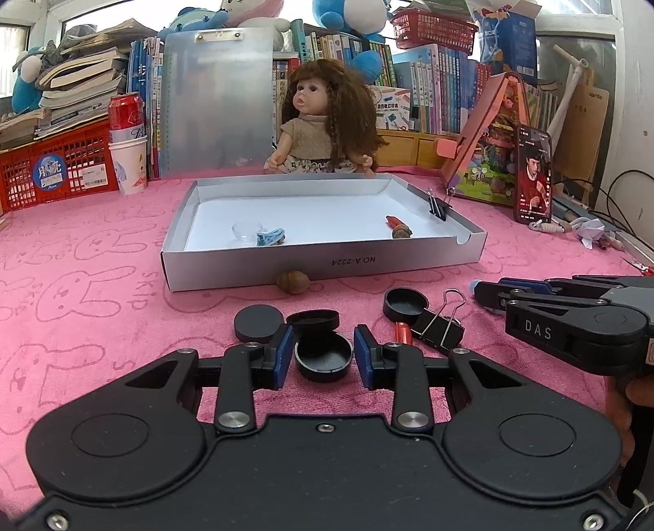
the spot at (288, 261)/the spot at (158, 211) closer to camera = the spot at (288, 261)
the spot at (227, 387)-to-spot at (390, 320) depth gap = 0.142 m
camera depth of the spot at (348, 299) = 0.235 m
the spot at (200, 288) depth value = 0.228 m
